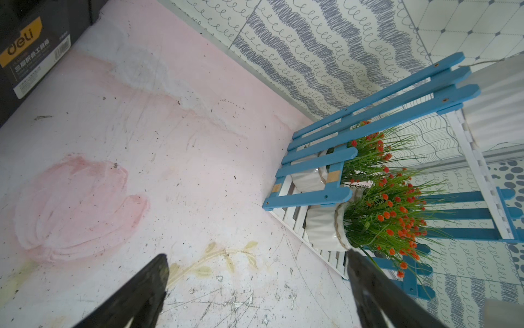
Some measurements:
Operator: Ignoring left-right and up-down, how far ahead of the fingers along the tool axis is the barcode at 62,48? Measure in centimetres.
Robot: about 18.0 cm
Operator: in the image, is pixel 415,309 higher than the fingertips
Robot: no
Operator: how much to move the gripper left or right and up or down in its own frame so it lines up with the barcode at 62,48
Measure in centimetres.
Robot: left 22.5 cm; up 10.0 cm
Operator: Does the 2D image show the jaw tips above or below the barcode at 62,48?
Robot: below
